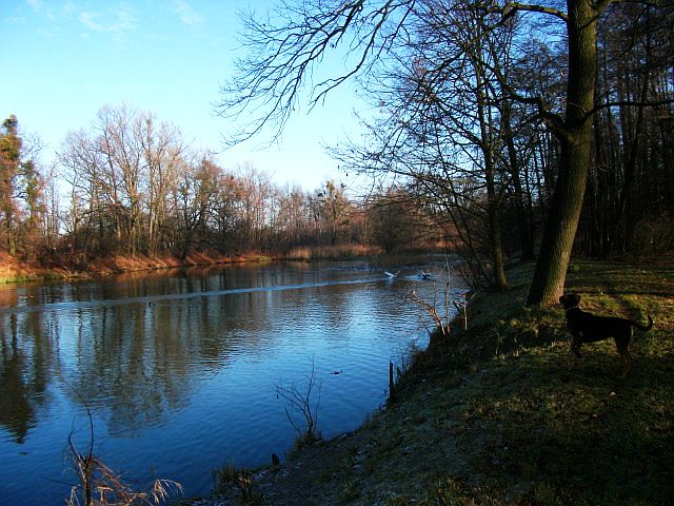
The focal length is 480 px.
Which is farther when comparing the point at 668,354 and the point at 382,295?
the point at 382,295

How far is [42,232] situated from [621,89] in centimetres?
5198

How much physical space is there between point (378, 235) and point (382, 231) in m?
4.02

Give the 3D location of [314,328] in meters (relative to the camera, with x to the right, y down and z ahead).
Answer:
(-0.87, 2.89, 18.59)

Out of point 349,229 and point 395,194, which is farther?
point 349,229

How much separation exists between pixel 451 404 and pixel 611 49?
57.3 ft

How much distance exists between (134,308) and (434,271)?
22455 millimetres

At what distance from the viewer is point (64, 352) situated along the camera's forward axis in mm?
15914

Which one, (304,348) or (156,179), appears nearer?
(304,348)

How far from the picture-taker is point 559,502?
12.4 ft

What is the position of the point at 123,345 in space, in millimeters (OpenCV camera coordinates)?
(-7414, 3203, 16828)

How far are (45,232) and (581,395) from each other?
189 feet

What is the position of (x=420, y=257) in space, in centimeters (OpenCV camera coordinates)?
(943, 53, 5450)

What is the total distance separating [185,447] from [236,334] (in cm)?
932

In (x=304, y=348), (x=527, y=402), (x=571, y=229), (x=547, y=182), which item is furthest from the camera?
(x=547, y=182)

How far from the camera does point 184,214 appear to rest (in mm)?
64000

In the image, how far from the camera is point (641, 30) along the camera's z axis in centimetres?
1244

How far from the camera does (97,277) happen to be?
44156mm

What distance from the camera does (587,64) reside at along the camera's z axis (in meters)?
8.20

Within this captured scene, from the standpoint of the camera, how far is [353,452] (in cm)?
664

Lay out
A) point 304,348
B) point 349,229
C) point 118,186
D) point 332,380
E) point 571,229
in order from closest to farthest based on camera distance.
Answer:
point 571,229
point 332,380
point 304,348
point 118,186
point 349,229

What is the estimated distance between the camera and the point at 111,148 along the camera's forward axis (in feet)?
178

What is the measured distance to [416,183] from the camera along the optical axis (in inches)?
505
